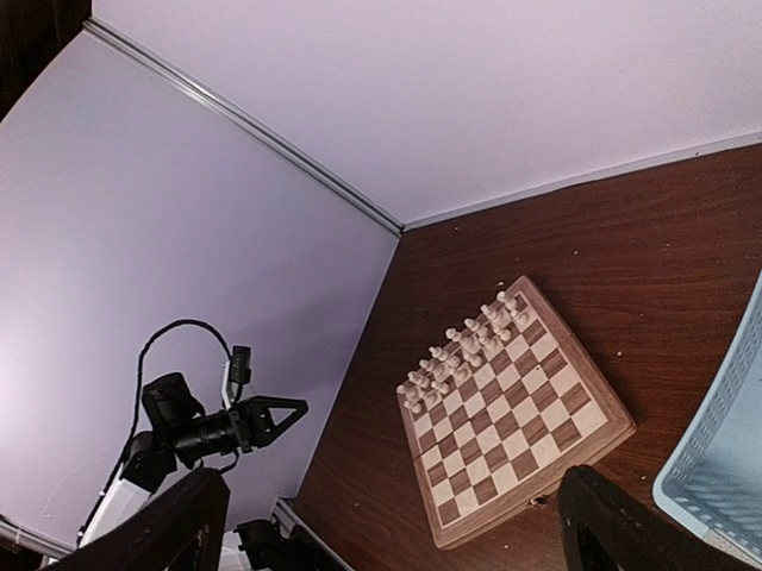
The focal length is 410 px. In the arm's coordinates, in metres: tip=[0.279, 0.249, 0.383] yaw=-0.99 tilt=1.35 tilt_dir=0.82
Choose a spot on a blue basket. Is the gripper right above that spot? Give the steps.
Blue basket: pixel (707, 487)
Where the gripper would land: (680, 534)
Error right in the picture ≈ 0.040 m
Error up in the picture ≈ 0.034 m
Picture right, in the arm's axes = (cos(yaw), sin(yaw)) = (cos(-0.99), sin(-0.99)) = (0.549, -0.836)
Picture up, in the arm's axes = (-sin(yaw), cos(yaw)) = (0.836, 0.549)
Move = error right × picture right + error up × picture up = 0.040 × (0.549, -0.836) + 0.034 × (0.836, 0.549) = (0.050, -0.015) m
Target = tip + move = (0.279, 0.249) + (0.050, -0.015) = (0.329, 0.234) m
Length of the move = √(0.050² + (-0.015)²) = 0.052 m
Lined up (within 0.02 m)? 0.052 ≥ 0.02, so no
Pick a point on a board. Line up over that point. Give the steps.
Board: pixel (532, 413)
Where the gripper would land: (680, 534)
Error right in the picture ≈ -0.118 m
Error up in the picture ≈ 0.194 m
Picture right, in the arm's axes = (cos(yaw), sin(yaw)) = (cos(-0.99), sin(-0.99)) = (0.549, -0.836)
Picture up, in the arm's axes = (-sin(yaw), cos(yaw)) = (0.836, 0.549)
Move = error right × picture right + error up × picture up = -0.118 × (0.549, -0.836) + 0.194 × (0.836, 0.549) = (0.097, 0.205) m
Target = tip + move = (0.279, 0.249) + (0.097, 0.205) = (0.376, 0.454) m
Length of the move = √(0.097² + 0.205²) = 0.227 m
Already lined up (within 0.02 m)? 0.227 ≥ 0.02, so no
